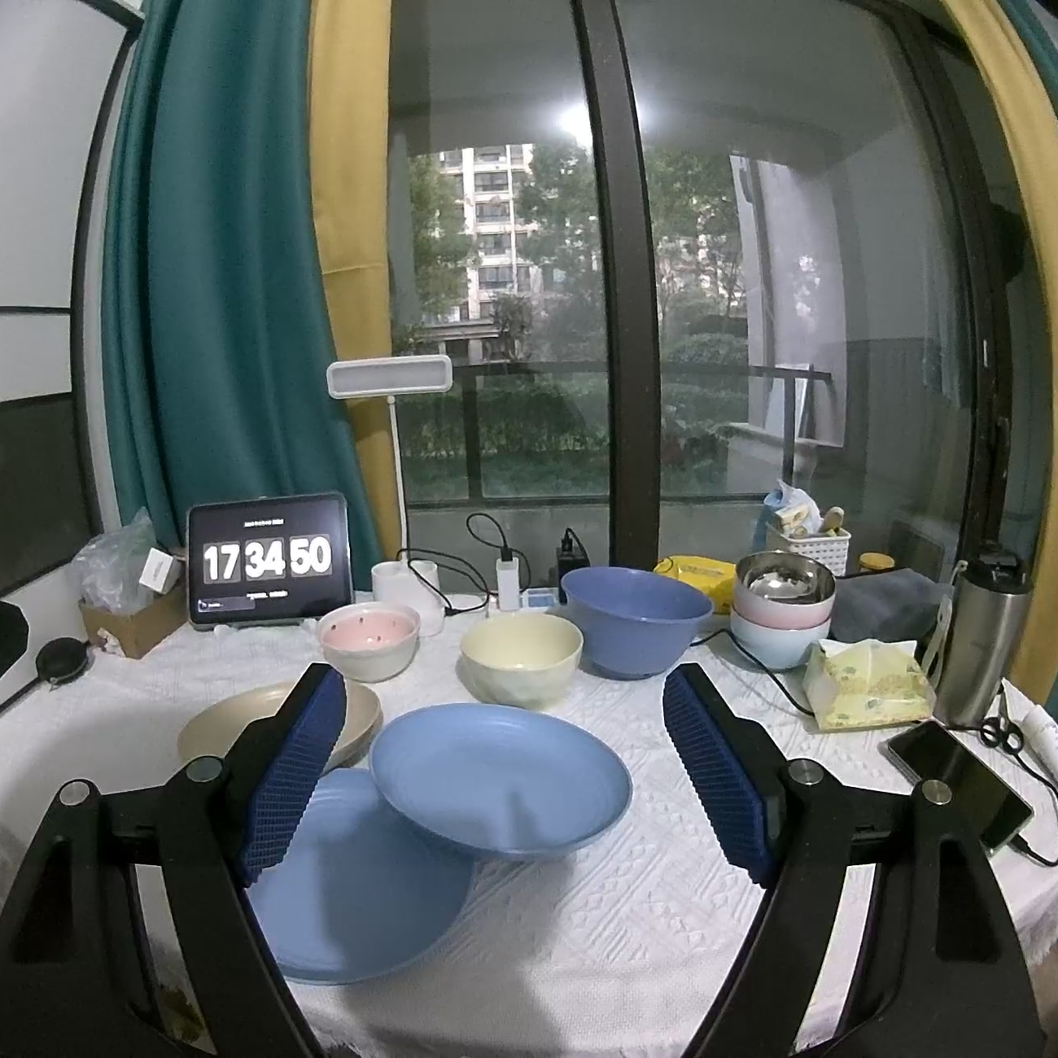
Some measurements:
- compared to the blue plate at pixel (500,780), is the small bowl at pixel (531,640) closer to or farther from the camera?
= farther
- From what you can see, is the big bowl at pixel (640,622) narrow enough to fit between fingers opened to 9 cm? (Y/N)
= N.
